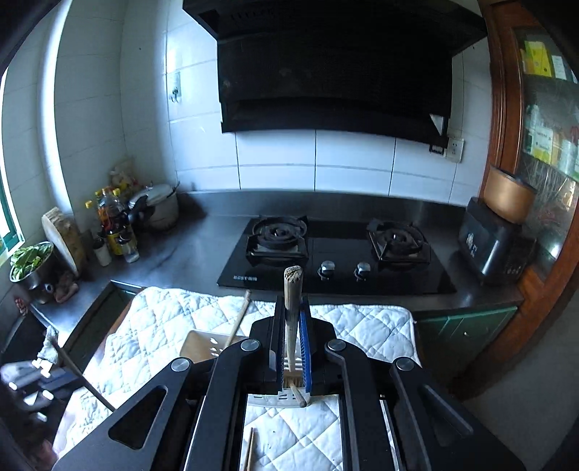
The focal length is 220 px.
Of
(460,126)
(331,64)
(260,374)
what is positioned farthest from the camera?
(460,126)

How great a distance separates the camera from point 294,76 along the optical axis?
60.0 centimetres

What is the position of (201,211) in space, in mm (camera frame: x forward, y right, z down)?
(1007, -417, -168)

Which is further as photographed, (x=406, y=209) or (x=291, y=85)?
(x=406, y=209)

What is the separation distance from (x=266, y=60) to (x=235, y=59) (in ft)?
0.372

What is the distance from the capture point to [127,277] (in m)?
0.645

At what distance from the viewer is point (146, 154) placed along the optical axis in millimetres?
893

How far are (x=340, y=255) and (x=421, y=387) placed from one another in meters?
0.691

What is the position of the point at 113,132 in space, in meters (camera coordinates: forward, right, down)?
(0.748, -0.884, -0.577)

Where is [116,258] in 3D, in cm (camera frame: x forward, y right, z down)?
(73.5, -72.4, 4.9)

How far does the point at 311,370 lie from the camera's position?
7.0cm

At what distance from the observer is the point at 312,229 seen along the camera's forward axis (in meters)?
0.873

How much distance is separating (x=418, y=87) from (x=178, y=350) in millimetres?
1075

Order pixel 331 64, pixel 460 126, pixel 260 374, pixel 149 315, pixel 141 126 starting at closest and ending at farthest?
pixel 260 374, pixel 149 315, pixel 331 64, pixel 460 126, pixel 141 126

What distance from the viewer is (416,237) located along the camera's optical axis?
714 millimetres

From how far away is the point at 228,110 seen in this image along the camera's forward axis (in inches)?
28.09

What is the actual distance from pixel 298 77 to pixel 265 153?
349mm

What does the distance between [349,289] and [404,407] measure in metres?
0.573

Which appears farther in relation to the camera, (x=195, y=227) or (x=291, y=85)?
(x=195, y=227)

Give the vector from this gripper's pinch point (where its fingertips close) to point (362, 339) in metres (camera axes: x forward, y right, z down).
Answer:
(0.304, 0.158, 0.163)

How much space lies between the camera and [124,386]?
1.014 feet

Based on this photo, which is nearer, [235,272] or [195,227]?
[235,272]

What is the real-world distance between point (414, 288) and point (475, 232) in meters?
0.329

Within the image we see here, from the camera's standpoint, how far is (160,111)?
0.771 meters

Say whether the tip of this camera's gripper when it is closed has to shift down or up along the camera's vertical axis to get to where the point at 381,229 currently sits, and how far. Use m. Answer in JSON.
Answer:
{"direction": "up", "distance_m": 0.099}

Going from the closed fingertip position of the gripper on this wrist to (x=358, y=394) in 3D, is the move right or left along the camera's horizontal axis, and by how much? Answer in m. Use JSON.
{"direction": "right", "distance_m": 0.019}

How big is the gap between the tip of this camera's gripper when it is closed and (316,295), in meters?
0.475
